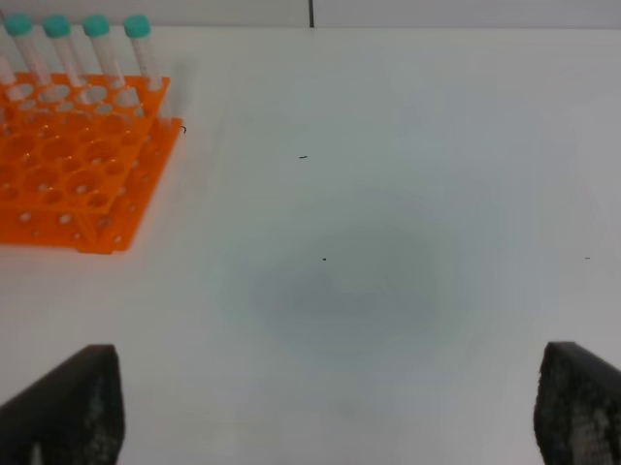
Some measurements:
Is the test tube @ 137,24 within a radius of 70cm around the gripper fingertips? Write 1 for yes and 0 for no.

1

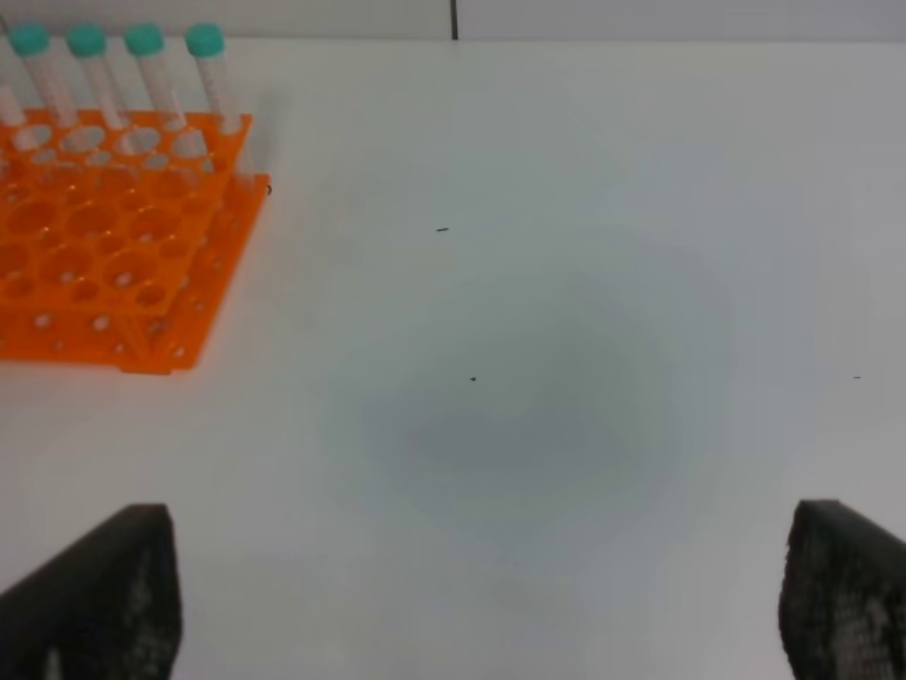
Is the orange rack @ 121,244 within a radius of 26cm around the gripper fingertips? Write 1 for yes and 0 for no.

0

